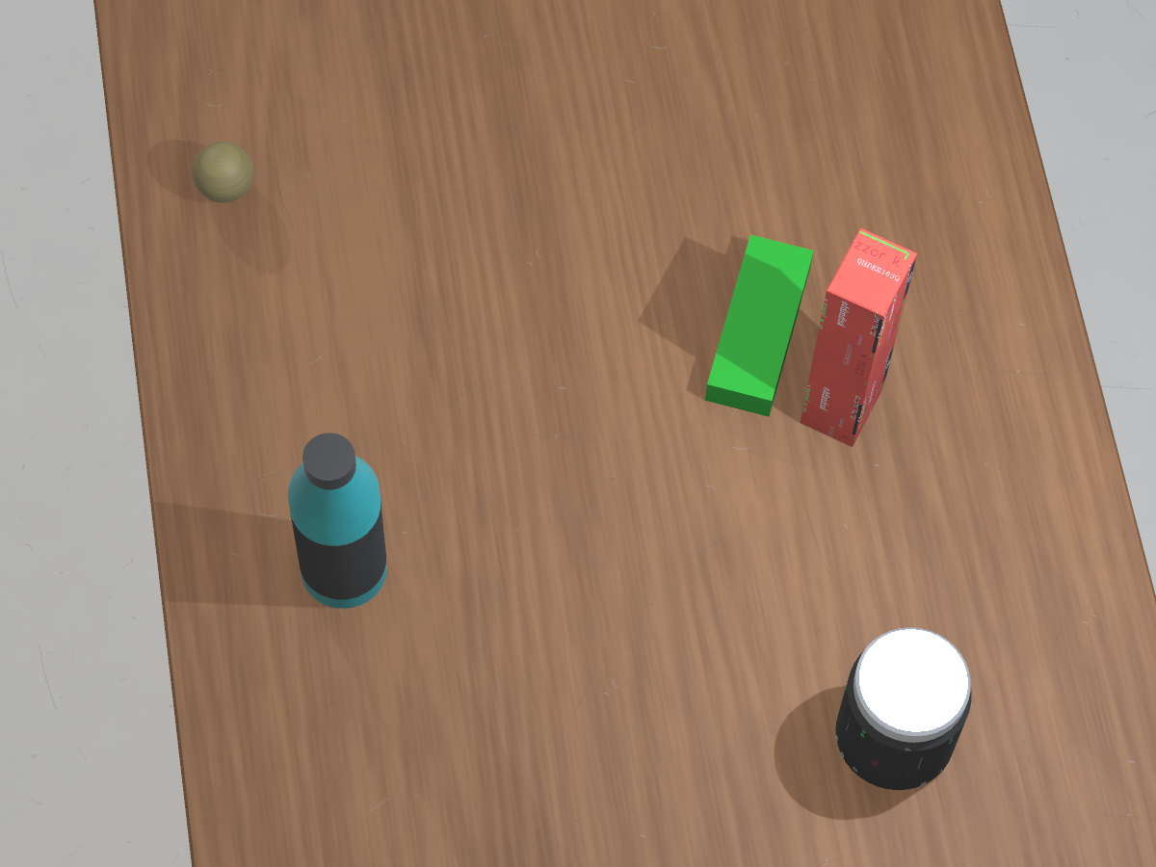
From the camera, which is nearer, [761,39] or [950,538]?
[950,538]

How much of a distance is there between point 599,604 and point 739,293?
0.225 m

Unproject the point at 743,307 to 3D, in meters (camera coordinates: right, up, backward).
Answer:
(0.106, 0.080, -1.940)

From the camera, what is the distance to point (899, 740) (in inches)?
69.07

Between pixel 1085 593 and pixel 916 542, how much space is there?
109 mm

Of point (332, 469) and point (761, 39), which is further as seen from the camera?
point (761, 39)

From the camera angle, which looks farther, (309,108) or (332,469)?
(309,108)

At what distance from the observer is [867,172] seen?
6.597 feet

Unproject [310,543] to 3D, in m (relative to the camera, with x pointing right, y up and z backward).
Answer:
(-0.158, -0.065, -1.790)

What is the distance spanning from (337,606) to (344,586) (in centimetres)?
3.4

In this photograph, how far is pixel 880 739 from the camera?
1.761 meters

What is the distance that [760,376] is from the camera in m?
1.920

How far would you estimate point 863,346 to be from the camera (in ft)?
5.917

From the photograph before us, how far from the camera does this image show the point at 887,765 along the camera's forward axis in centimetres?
178.8

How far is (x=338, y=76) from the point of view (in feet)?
6.675

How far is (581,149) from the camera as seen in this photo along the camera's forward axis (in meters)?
2.014

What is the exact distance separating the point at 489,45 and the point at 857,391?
1.249ft

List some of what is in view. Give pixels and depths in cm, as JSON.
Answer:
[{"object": "block", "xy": [759, 326], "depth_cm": 193.5}, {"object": "ball", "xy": [223, 171], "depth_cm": 195.9}]
